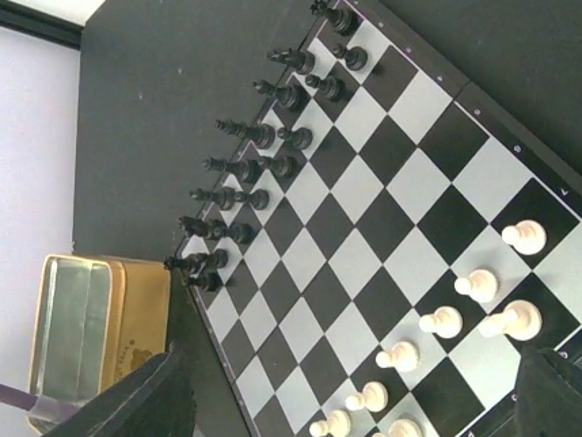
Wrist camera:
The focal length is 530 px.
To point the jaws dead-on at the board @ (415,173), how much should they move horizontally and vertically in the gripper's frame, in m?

0.037 metres right and 0.048 metres down.

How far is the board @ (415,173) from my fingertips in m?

0.213 metres.

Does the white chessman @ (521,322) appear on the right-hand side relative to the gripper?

Yes.

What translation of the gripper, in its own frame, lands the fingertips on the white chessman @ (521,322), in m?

0.075 metres right, 0.080 metres down and 0.115 metres forward.

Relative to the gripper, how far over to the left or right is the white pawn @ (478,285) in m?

0.061 metres right.

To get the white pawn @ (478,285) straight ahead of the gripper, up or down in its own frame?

Down.

